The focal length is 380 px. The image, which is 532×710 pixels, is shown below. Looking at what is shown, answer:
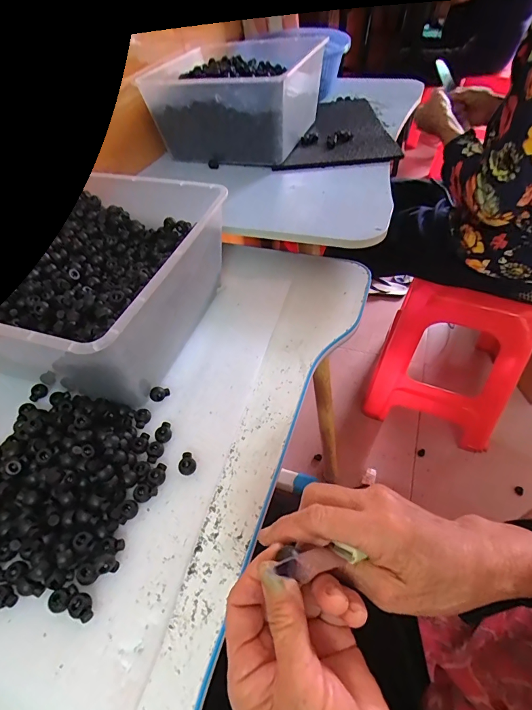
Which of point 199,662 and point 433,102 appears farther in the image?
point 433,102

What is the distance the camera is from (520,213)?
63.5 cm

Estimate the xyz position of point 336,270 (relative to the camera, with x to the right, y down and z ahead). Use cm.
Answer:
(11.4, -13.6, 60.6)

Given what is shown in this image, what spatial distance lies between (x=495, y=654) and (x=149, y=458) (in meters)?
0.337

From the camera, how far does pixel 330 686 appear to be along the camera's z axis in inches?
7.65

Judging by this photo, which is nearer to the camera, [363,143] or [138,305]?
[138,305]

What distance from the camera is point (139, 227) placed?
562 mm

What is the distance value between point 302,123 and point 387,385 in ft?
2.214

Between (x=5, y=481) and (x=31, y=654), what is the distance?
5.78 inches

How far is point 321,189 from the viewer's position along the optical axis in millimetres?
643

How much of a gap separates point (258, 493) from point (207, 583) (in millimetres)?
90

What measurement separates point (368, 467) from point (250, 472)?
2.440ft

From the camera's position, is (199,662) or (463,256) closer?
(199,662)

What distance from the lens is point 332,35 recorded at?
0.963 metres

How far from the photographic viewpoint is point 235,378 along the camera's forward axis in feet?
1.530

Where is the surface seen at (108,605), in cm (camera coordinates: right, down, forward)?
(-13.1, 20.9, 31.5)

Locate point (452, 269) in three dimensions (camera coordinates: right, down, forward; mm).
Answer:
(378, -172, 764)

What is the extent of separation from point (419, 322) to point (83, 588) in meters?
0.813

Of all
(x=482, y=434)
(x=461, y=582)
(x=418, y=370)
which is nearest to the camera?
(x=461, y=582)

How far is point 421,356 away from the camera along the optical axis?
1.268m

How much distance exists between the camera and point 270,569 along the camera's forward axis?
0.724 ft

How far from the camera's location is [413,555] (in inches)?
8.76

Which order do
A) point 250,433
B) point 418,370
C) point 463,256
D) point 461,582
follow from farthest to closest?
point 418,370 → point 463,256 → point 250,433 → point 461,582
